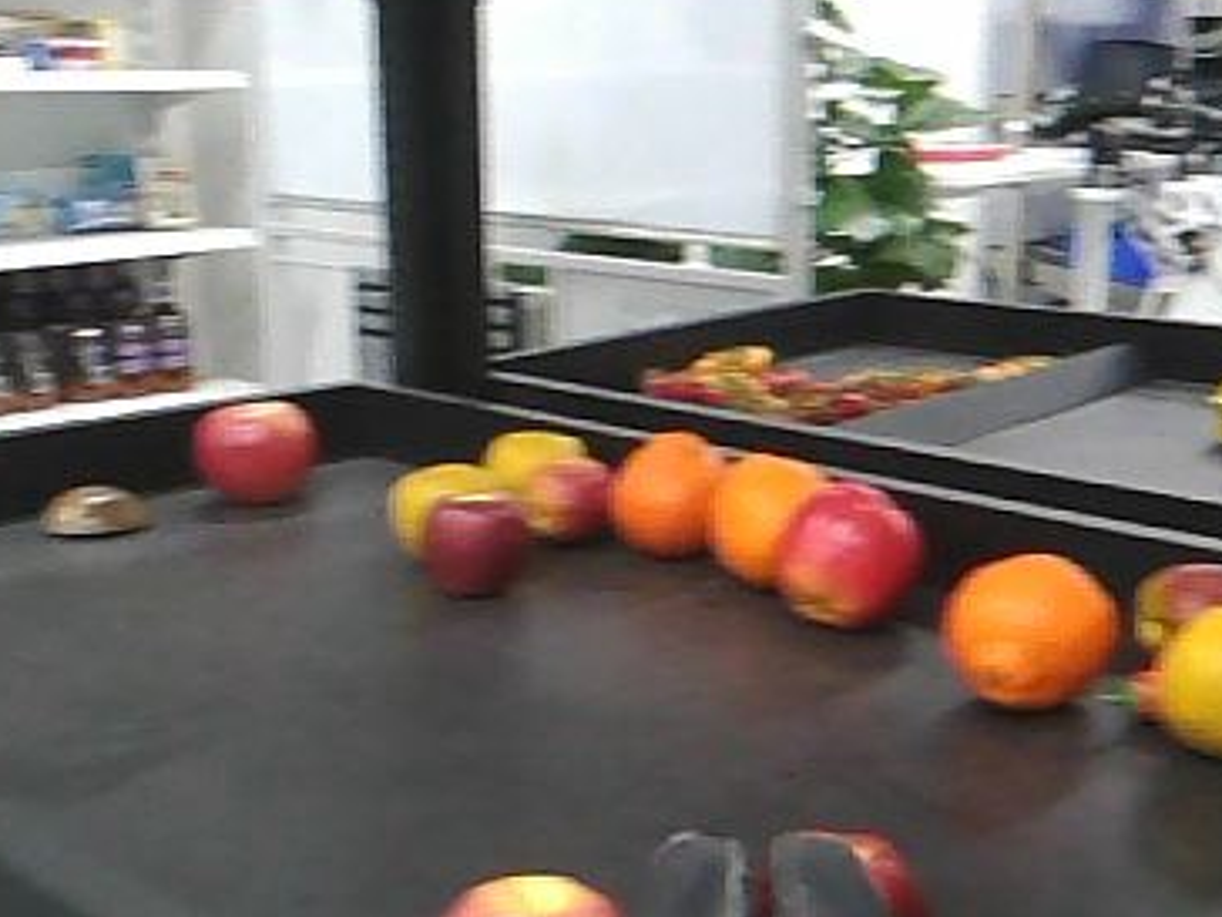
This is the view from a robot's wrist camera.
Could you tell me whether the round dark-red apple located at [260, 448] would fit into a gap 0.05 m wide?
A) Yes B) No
B
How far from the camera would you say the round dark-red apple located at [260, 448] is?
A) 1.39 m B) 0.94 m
A
